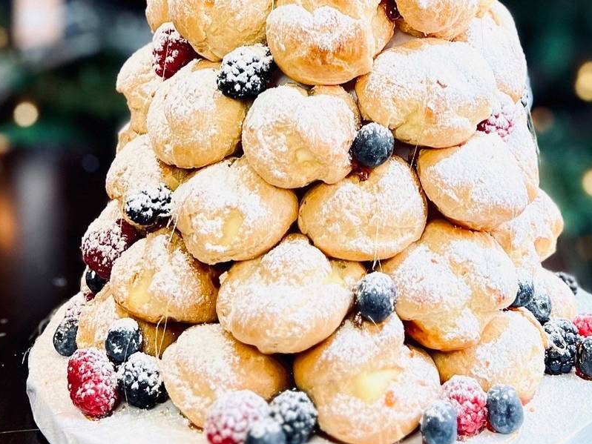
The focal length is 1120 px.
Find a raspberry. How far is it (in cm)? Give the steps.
Pixel: (92, 383)
Edge pixels: (82, 349), (101, 417)
Apparent size = √((101 − 82)² + (417 − 349)²) = 71 px
True size ≈ 2.5 cm
Distance = focal length × true size ÷ apparent size = 1120 × 2.5 ÷ 71 = 39.4 cm
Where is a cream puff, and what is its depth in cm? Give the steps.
Pixel: (287, 296)
Edge pixels: (219, 316), (364, 273)
Apparent size = √((364 − 219)² + (316 − 273)²) = 151 px
True size ≈ 5.1 cm
Distance = focal length × true size ÷ apparent size = 1120 × 5.1 ÷ 151 = 37.8 cm
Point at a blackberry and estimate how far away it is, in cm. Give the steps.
Pixel: (294, 416)
Edge pixels: (285, 391), (303, 443)
Apparent size = √((303 − 285)² + (443 − 391)²) = 55 px
True size ≈ 1.8 cm
Distance = focal length × true size ÷ apparent size = 1120 × 1.8 ÷ 55 = 36.7 cm
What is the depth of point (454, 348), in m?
0.395
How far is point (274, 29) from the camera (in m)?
0.386
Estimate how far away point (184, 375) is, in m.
0.391
